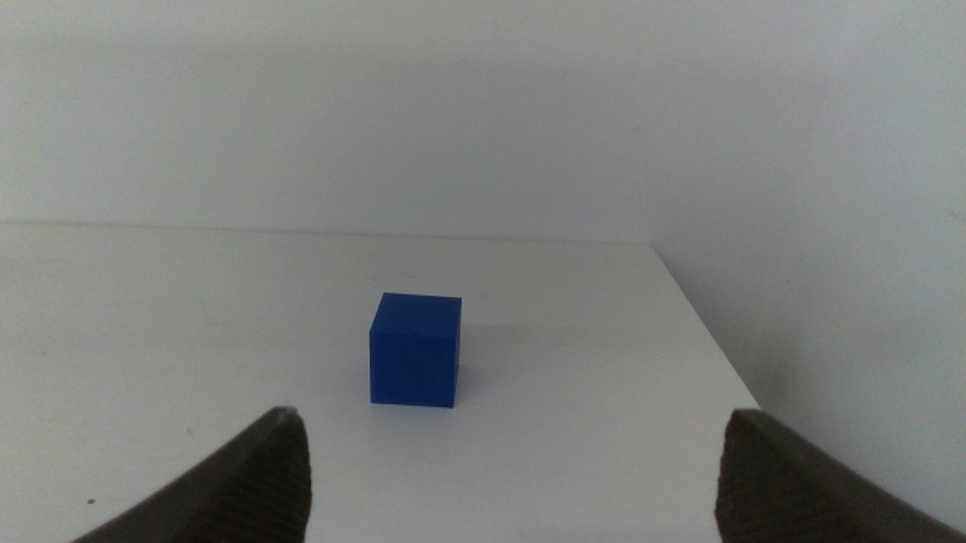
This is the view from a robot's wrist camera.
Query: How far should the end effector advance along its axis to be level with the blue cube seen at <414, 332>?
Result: 10.1in.
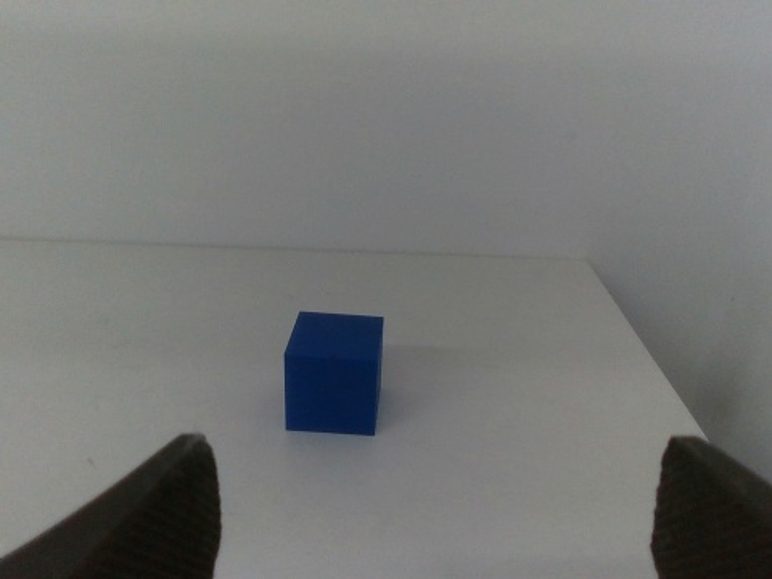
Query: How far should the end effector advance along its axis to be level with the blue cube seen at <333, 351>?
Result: 10.3in.
